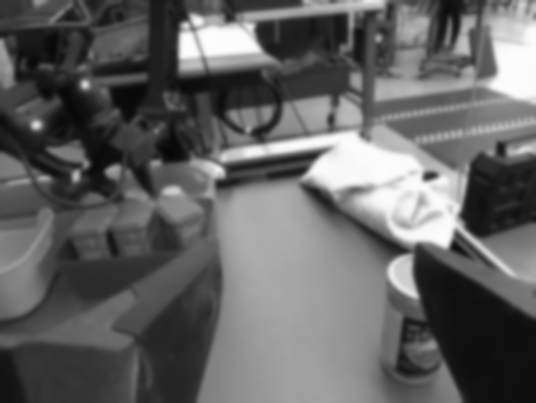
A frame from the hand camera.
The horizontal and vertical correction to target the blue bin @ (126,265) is twenty centimetres left and nineteen centimetres down.
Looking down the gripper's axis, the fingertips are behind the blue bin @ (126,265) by thirty centimetres.
